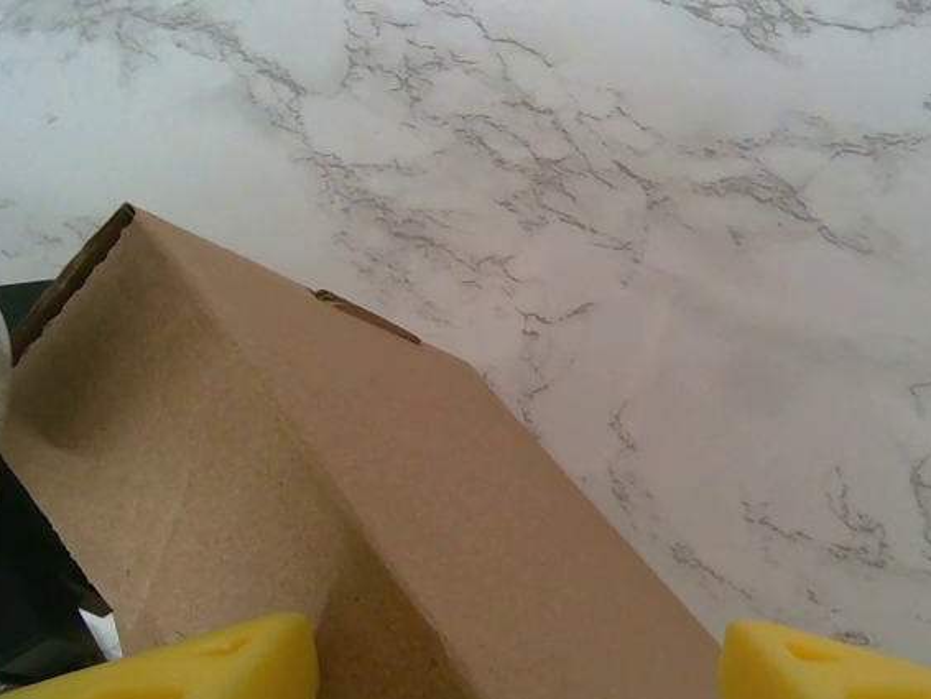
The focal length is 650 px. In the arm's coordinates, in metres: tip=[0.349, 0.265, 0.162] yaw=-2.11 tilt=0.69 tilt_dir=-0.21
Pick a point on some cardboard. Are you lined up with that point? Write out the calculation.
Cardboard: at (239, 444)
Where the gripper would land, going straight down: (520, 648)
Gap right in the picture: about -0.041 m
Gap up in the picture: about 0.029 m
Picture right, in the arm's axes = (cos(yaw), sin(yaw)) = (cos(-2.11), sin(-2.11)) = (-0.513, -0.858)
Picture up, in the arm's axes = (-sin(yaw), cos(yaw)) = (0.858, -0.513)
Move = gap right * picture right + gap up * picture up = -0.041 * (-0.513, -0.858) + 0.029 * (0.858, -0.513) = (0.046, 0.020) m
Goal = tip + move = (0.349, 0.265) + (0.046, 0.020) = (0.395, 0.285) m
Distance to move = sqrt(0.046^2 + 0.020^2) = 0.050 m
Lined up (within 0.02 m)? 0.050 >= 0.02, so no
